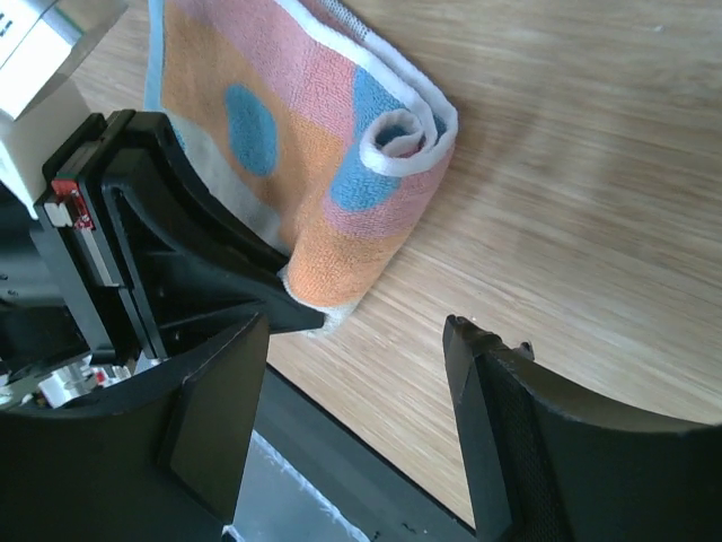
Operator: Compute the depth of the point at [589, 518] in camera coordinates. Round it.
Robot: around 0.06 m
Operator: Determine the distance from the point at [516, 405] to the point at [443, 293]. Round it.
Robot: around 0.12 m
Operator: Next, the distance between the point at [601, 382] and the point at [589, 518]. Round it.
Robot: around 0.12 m
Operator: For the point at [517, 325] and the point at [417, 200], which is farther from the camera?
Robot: the point at [517, 325]
